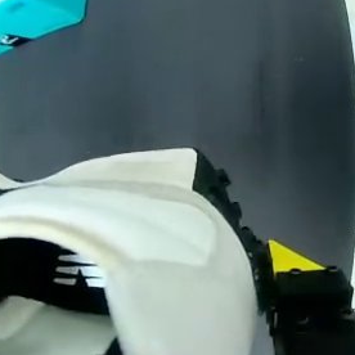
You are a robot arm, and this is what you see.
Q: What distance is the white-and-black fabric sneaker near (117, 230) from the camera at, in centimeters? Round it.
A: The z-distance from the camera to the white-and-black fabric sneaker near (117, 230) is 8cm.
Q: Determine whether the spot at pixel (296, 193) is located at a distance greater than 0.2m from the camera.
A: yes
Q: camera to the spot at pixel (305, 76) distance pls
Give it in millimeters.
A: Seen from the camera, the spot at pixel (305, 76) lies at a depth of 314mm.
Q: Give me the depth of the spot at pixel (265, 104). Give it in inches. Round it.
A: The spot at pixel (265, 104) sits 13in from the camera.
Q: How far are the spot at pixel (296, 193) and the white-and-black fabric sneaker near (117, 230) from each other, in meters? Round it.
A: The spot at pixel (296, 193) and the white-and-black fabric sneaker near (117, 230) are 0.33m apart.
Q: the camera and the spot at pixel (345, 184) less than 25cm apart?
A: no
